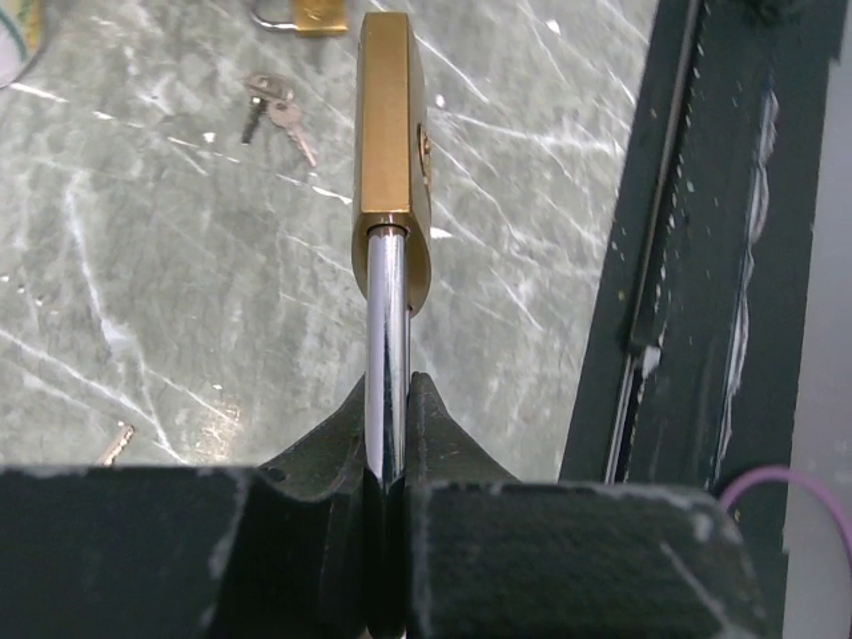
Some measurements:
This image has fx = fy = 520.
How far must the arm move sideways so the gripper is aligned with the key @ x=282, y=112 (m)? Count right as positive. -0.081
How much does the wrist need to advance for the fingertips to be even with the small brass padlock @ x=309, y=19 (m)? 0.258
What is the depth gap between the gripper fingertips and the key @ x=282, y=112, along the approach direction only (m)? 0.210
Hey, is the hand aimed at the small brass padlock @ x=309, y=19 to within about 0.03 m? nope
